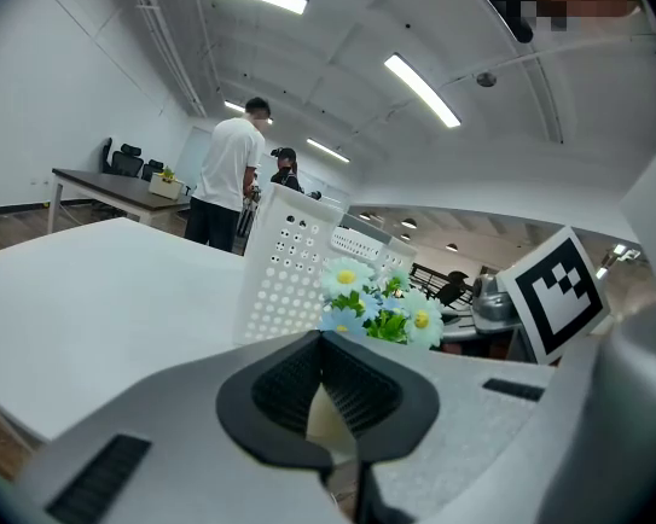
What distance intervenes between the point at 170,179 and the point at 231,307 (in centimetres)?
133.8

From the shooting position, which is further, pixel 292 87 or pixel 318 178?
pixel 318 178

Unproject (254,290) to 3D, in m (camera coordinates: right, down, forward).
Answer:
(-0.082, 0.033, 0.195)

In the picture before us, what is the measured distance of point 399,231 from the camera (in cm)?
578.1

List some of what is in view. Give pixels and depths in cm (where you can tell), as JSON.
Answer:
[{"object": "flowers", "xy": [383, 307]}, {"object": "basket", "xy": [288, 278], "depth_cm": 20.4}]

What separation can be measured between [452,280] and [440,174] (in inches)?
100.60

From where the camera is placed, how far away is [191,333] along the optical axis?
0.204m

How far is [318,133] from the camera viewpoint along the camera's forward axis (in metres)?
4.627

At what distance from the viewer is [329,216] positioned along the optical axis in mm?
191

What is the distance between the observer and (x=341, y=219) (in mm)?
194

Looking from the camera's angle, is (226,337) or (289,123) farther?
(289,123)

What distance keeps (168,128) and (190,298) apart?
511.5 centimetres

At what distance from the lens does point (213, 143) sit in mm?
958

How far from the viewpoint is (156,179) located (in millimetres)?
906

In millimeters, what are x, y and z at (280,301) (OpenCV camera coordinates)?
(-55, 47, 211)

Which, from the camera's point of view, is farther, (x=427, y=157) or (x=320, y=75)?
(x=427, y=157)

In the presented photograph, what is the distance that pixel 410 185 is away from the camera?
3729mm

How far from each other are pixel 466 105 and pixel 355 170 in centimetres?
396.4
